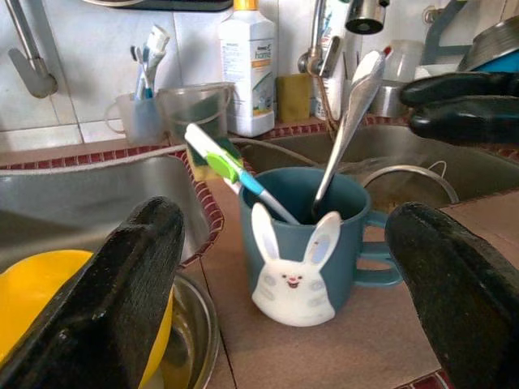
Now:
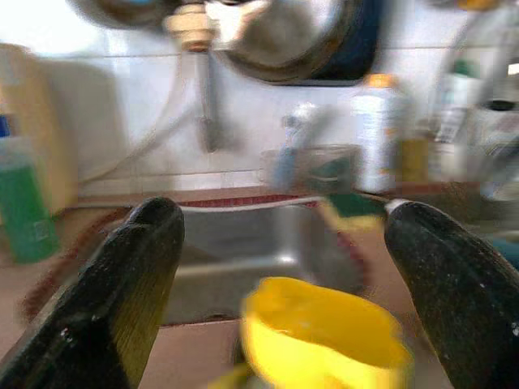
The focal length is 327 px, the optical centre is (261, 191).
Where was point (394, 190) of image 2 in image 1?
[272, 132]
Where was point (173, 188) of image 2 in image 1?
[9, 148]
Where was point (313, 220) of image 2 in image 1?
[181, 172]
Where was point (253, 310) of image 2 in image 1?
out of view
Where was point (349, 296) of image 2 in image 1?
hidden
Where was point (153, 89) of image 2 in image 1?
out of view
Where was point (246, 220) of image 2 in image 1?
[105, 179]
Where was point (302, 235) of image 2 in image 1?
[174, 191]
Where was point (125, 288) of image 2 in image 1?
on the gripper
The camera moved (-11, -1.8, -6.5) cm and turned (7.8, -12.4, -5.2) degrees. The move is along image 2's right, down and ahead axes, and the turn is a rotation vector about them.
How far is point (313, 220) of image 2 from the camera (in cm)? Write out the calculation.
Match in image 1: (181, 172)
Lens distortion: small
With the camera's turn undone = (181, 172) rotated by (-7.8, 12.4, 5.2) degrees = (253, 213)
Shift in x = 253 - 313 = -60 px
Pixels from centre = 253 - 261 = -8 px
Depth = (focal length * move right - pixels from centre * move ahead) / shift = (327 * (-11) - (-8) * (-6.5)) / (-60) = (-3597 - 52) / (-60) = -3649 / (-60) = 60.8 cm
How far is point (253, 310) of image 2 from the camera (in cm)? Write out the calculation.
Match in image 1: out of view, so can't triangulate
Estimated depth ≈ 23.5 cm
